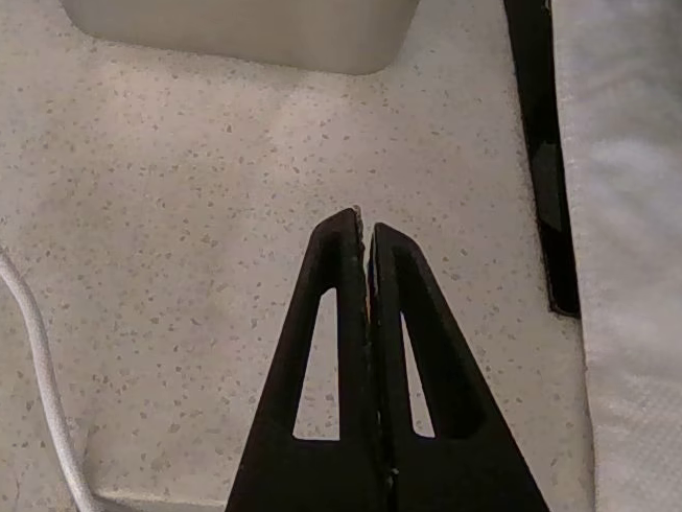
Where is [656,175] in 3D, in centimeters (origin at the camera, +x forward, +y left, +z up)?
(38.8, -17.3, 4.5)

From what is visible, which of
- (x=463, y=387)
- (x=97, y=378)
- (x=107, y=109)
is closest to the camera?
(x=463, y=387)

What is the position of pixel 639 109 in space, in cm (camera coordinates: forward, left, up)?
(41.7, -17.6, 8.7)

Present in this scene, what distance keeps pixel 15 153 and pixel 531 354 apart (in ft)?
0.926

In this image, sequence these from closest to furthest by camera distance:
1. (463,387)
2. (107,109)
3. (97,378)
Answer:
(463,387)
(97,378)
(107,109)

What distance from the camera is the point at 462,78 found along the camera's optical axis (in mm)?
427

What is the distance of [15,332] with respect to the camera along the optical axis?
0.974 feet

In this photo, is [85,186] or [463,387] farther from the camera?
[85,186]

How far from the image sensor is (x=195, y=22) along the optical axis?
374 millimetres

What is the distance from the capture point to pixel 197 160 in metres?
0.364

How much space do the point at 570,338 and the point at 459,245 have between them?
0.232 feet

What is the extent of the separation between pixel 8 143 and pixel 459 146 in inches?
9.80

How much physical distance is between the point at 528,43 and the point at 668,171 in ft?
0.406

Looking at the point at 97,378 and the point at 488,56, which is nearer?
the point at 97,378

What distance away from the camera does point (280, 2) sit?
35.2 cm

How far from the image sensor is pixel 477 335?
0.327 meters

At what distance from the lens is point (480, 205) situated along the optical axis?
0.373 m

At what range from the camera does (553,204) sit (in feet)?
1.239

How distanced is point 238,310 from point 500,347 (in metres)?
0.125

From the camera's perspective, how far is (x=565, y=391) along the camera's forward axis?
1.045ft

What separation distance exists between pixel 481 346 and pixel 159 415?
15.1cm

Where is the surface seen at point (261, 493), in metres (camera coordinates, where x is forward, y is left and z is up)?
(0.077, 0.009, -0.027)

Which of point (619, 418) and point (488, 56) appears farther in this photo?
point (488, 56)
